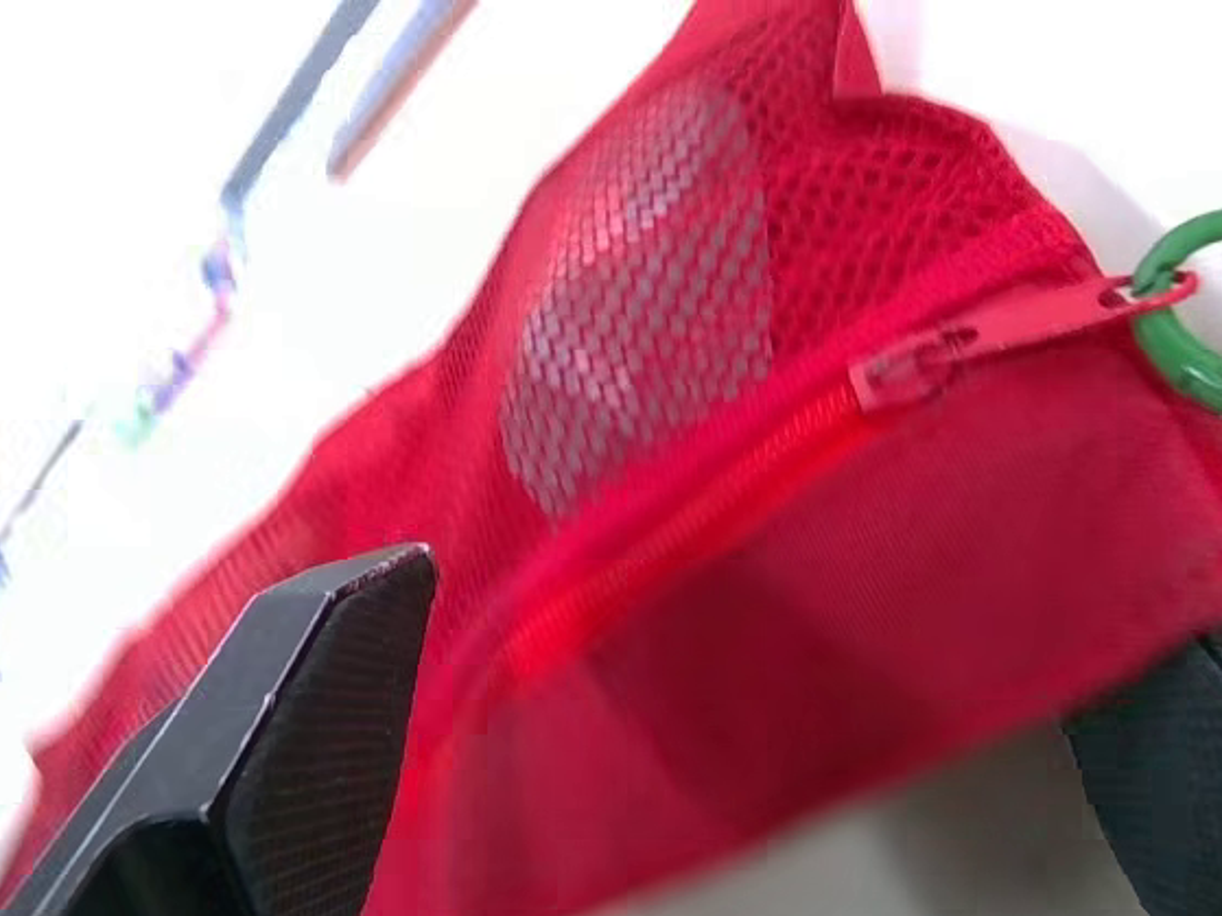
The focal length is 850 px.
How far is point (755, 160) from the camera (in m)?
0.120
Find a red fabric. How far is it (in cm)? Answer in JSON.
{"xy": [674, 567], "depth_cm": 9.9}
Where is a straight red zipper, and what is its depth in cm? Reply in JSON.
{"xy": [858, 405], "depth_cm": 8.8}
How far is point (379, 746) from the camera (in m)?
0.081
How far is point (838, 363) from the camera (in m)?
0.094
